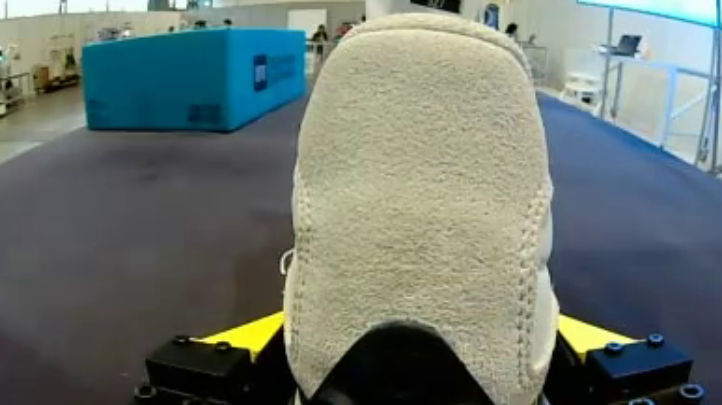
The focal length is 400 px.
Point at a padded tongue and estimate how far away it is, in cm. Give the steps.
Location: (422, 189)
Opposite edges: (293, 202), (549, 224)
Apparent span = sqrt((549 - 293)^2 + (224 - 202)^2) = 257 px
Actual span ≈ 5.8 cm
Distance from the camera = focal length * actual span / apparent span = 400 * 5.8 / 257 = 9.0 cm
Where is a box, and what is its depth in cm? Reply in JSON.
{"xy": [211, 81], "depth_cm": 46.0}
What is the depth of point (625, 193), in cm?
35.4
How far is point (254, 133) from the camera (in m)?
0.48
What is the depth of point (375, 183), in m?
0.08
